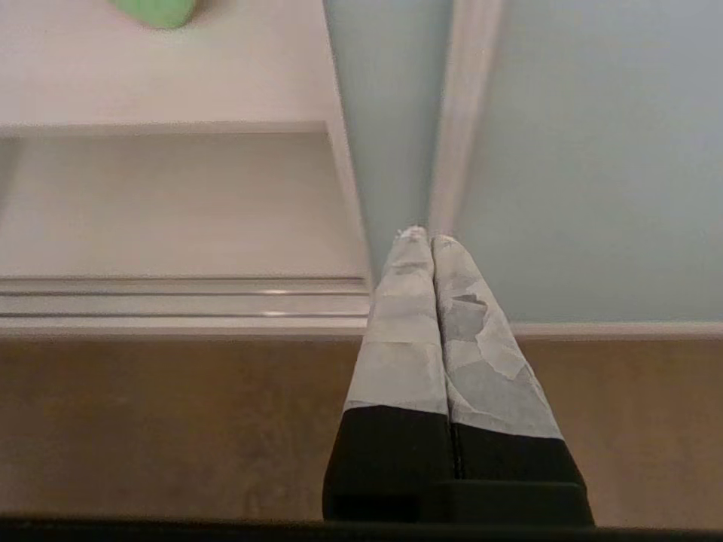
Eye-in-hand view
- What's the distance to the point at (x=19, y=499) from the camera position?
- 86 centimeters
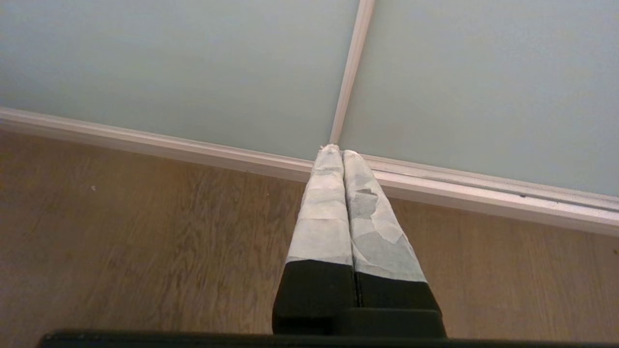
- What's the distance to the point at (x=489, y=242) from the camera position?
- 74 centimeters
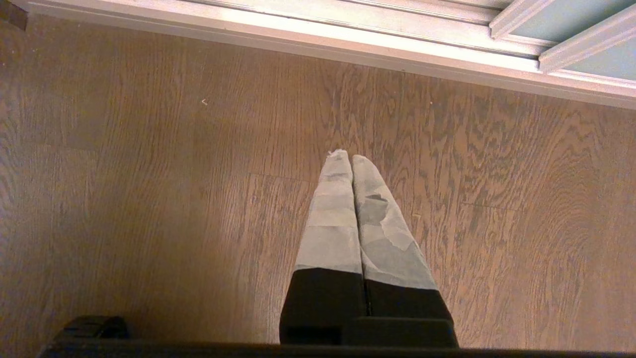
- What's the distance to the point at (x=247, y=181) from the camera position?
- 57 centimeters
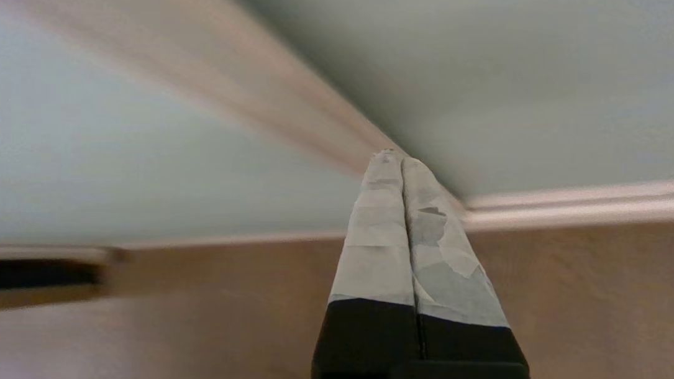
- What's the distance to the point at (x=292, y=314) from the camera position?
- 85 centimeters
